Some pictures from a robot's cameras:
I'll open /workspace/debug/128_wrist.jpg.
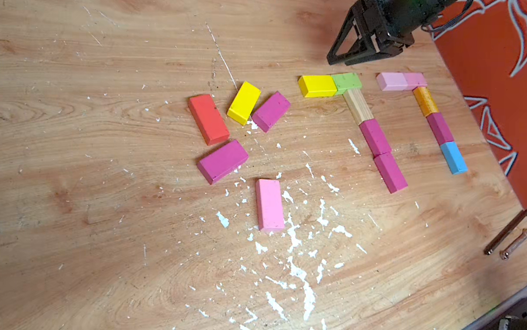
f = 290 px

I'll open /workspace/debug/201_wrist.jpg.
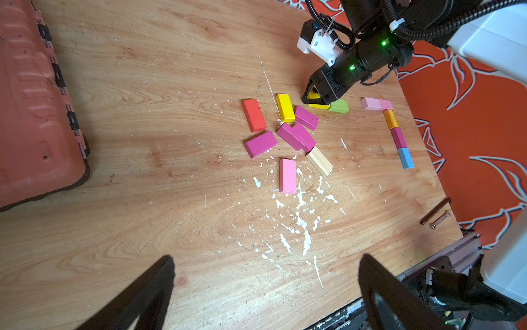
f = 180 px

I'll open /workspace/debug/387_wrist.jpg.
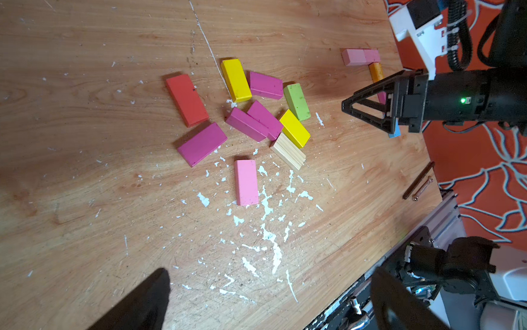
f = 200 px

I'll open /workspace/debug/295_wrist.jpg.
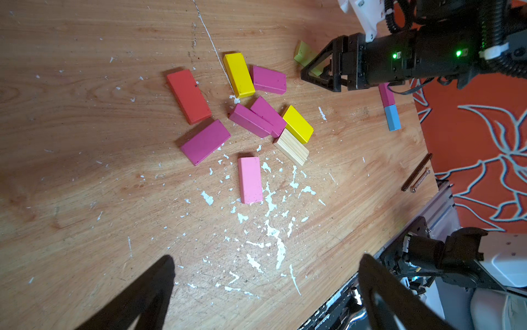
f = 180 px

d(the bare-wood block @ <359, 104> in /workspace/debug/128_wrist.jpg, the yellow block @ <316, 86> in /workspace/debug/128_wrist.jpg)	8.7 centimetres
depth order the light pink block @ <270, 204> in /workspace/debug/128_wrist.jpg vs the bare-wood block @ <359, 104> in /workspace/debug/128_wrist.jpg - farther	The bare-wood block
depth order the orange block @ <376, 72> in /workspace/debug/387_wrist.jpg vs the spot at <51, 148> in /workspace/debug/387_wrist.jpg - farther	The orange block @ <376, 72> in /workspace/debug/387_wrist.jpg
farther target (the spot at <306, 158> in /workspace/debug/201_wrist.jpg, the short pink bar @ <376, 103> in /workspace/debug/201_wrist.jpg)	The short pink bar @ <376, 103> in /workspace/debug/201_wrist.jpg
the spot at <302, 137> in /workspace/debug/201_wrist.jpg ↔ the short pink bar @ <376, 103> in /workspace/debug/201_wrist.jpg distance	31.9 centimetres
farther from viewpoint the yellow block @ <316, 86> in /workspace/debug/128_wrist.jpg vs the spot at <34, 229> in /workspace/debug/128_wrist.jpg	The yellow block @ <316, 86> in /workspace/debug/128_wrist.jpg
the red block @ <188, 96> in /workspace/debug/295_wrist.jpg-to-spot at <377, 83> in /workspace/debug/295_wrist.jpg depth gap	4.5 centimetres
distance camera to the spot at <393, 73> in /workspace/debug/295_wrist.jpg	25.5 centimetres
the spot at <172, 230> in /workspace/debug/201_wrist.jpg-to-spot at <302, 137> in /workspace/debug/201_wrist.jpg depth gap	11.5 centimetres
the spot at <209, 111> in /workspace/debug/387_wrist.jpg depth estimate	28.9 centimetres
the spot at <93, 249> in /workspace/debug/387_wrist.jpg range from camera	21.4 centimetres
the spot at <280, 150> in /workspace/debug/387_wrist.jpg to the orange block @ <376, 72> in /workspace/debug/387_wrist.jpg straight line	34.5 centimetres
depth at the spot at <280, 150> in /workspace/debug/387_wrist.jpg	31.8 centimetres
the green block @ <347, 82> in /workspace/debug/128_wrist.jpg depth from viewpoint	51.7 centimetres
